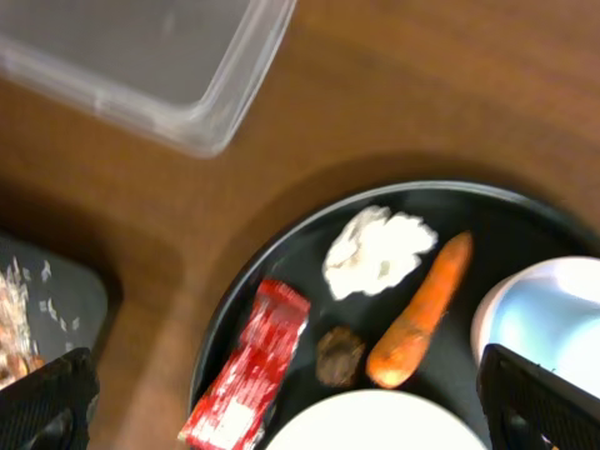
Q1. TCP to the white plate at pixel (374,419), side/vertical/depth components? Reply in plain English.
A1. My fingers reach the white plate once I move 6.1 cm to the right, 18.7 cm down and 13.4 cm forward.

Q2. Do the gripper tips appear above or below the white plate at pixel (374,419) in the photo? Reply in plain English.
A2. The gripper tips appear above the white plate at pixel (374,419) in the photo.

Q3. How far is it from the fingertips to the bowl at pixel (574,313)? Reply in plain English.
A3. Right now, the bowl at pixel (574,313) is 23.3 cm from the gripper tips.

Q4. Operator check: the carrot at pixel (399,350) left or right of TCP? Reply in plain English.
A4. To bring the tool in line with the carrot, nudge it right.

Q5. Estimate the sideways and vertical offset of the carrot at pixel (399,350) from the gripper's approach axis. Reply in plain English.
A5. In the gripper's own frame, pointing the fingers straight at the carrot at pixel (399,350) calls for a shift of 7.7 cm to the right and 13.4 cm down.

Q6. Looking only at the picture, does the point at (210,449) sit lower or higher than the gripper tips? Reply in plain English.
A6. In the picture, the point at (210,449) appears lower than the gripper tips.

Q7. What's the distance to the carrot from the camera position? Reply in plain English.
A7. The estimated depth of the carrot from the camera is 28.8 cm.

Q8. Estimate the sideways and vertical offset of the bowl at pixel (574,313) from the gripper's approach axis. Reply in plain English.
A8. Aligning the claw with the bowl at pixel (574,313) in the gripper's frame takes 17.4 cm to the right and 8.5 cm down.

